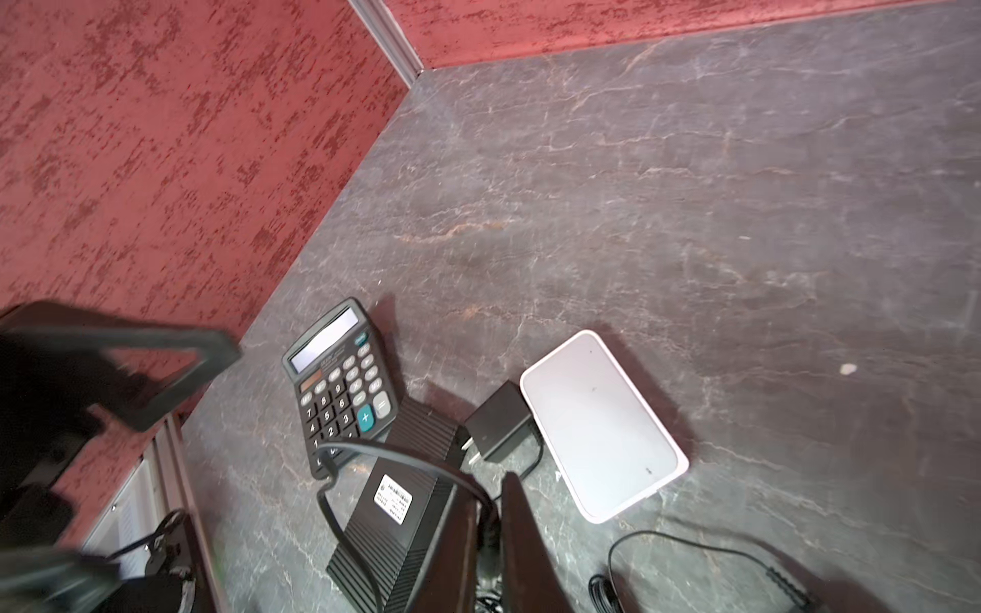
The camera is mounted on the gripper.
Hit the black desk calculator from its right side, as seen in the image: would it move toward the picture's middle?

No.

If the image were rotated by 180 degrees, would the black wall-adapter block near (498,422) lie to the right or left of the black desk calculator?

Left.

